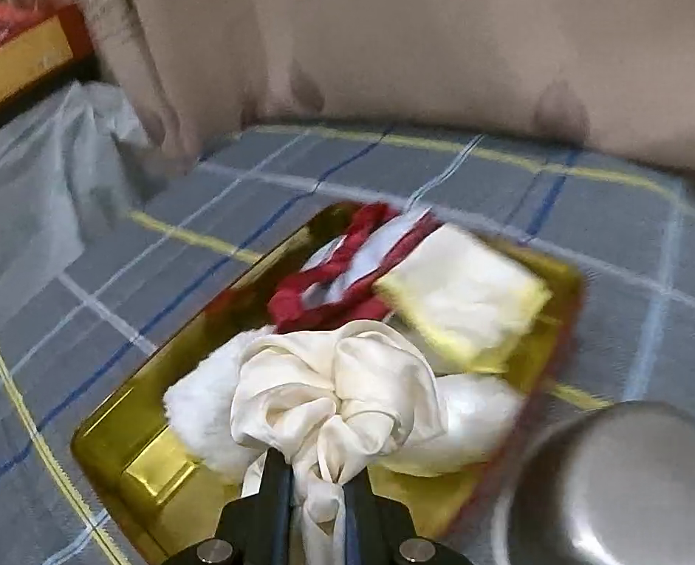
Q: I'd like the distance from the camera to the cream satin scrunchie at (337,395). Use cm. No need to be exact. Don't use digits.
A: Twelve centimetres.
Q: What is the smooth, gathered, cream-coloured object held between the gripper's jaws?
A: It is a piece of gathered satin-like fabric that resembles a scrunchie.
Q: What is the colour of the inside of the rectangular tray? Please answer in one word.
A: Gold
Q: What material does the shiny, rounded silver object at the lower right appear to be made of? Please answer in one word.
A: Metal
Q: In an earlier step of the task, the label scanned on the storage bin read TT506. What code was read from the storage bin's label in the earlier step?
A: The code read from the storage bin's label was TT506.
Q: Looking at this photo, is the surface at (20,172) or the surface at (533,485) farther from where the picture was taken?
A: The surface at (20,172).
